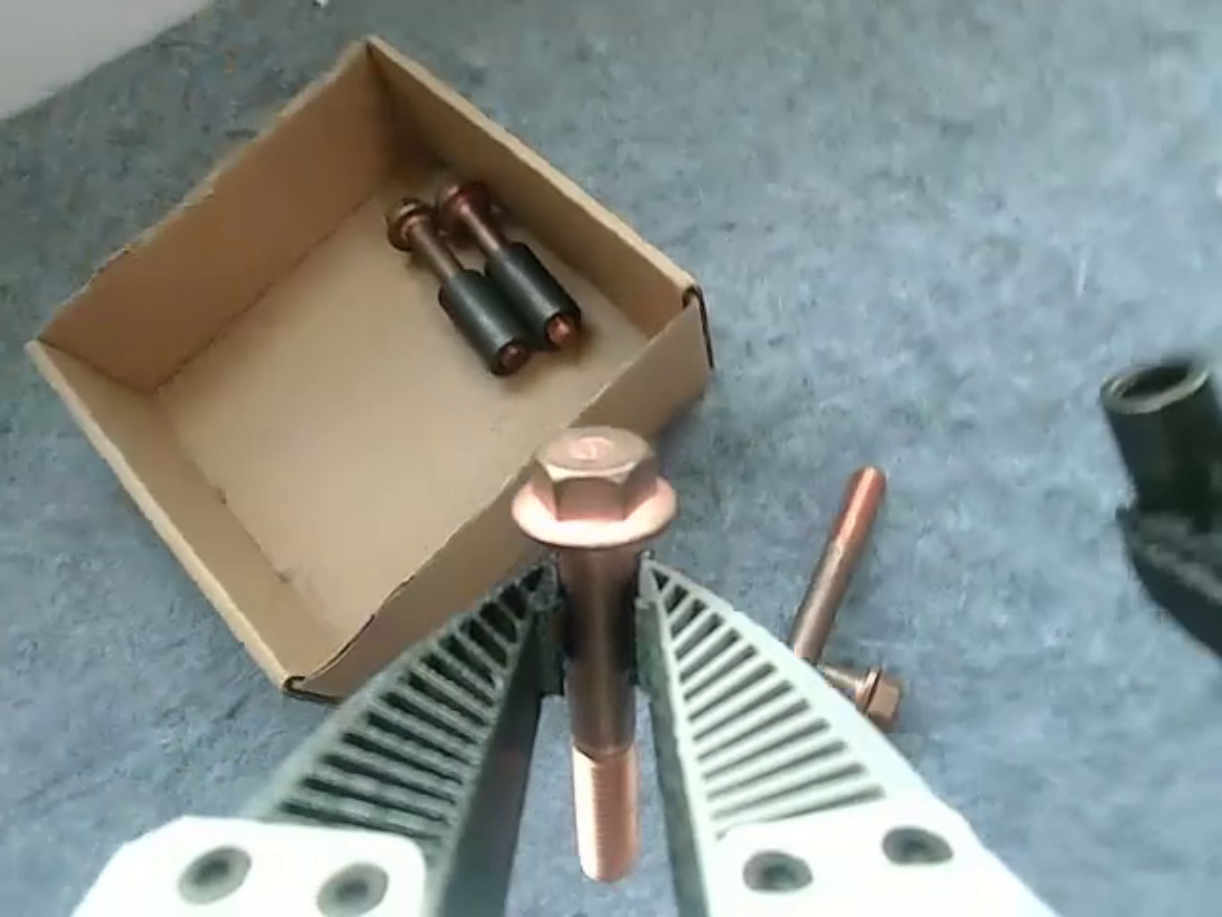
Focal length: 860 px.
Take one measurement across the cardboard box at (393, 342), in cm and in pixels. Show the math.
True span ≈ 15.0 cm
Edge pixels: (167, 542), (572, 185)
Span in pixels = sqrt((572 - 167)^2 + (542 - 185)^2) = 540 px
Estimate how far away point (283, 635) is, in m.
0.235
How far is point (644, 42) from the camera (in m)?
0.333
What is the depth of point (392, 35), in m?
0.358
